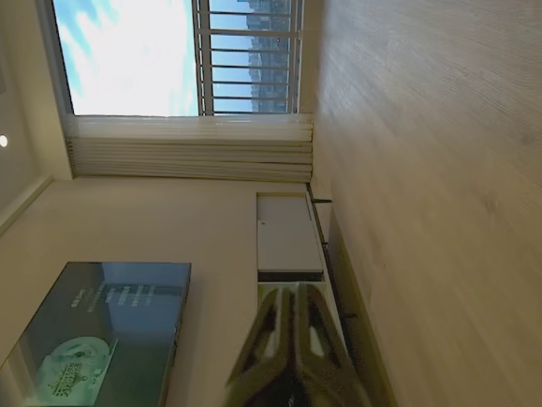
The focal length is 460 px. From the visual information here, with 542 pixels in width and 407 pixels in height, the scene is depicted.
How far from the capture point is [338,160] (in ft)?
9.363

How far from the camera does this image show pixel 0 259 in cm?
306.0

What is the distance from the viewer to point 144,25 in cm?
403.4

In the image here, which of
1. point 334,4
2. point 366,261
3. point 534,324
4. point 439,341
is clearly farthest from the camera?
point 334,4

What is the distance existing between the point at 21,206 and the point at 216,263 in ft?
6.063

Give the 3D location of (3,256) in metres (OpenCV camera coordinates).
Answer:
(-1.740, 0.350, 3.082)

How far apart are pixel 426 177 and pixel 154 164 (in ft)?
10.403

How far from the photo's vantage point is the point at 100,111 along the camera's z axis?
14.236ft

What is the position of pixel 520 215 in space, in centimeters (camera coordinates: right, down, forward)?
(47.7, 2.3, 86.9)

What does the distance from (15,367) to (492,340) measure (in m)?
1.947

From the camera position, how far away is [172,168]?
4.172 metres

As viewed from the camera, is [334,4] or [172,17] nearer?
[334,4]

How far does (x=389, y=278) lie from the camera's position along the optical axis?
1.746 metres

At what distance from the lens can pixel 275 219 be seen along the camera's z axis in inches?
103.63

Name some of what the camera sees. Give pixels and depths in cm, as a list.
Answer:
- wall television (86,353): 209.2 cm
- low cabinet (288,234): 248.8 cm

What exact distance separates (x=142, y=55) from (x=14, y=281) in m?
2.222

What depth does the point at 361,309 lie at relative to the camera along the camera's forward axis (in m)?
2.202

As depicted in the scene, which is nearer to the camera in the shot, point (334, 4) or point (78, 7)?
point (334, 4)
